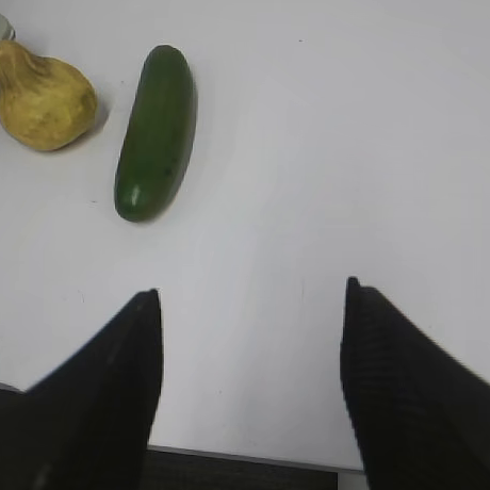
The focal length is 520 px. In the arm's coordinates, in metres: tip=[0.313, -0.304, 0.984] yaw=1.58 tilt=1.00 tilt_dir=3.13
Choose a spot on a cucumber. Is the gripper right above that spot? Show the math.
Cucumber: at (156, 129)
Where the gripper would land: (235, 465)
Offset right in the image ≈ -0.063 m
Offset up in the image ≈ 0.231 m
Image right, in the arm's axes = (cos(yaw), sin(yaw)) = (cos(1.58), sin(1.58)) = (-0.009, 1.000)
Image up, in the arm's axes = (-sin(yaw), cos(yaw)) = (-1.000, -0.009)
Move = offset right × image right + offset up × image up = -0.063 × (-0.009, 1.000) + 0.231 × (-1.000, -0.009) = (-0.230, -0.065) m
Target = tip + move = (0.313, -0.304) + (-0.230, -0.065) = (0.083, -0.369) m
Length of the move = √((-0.230)² + (-0.065)²) = 0.239 m
Lined up (within 0.02 m)? 0.239 ≥ 0.02, so no
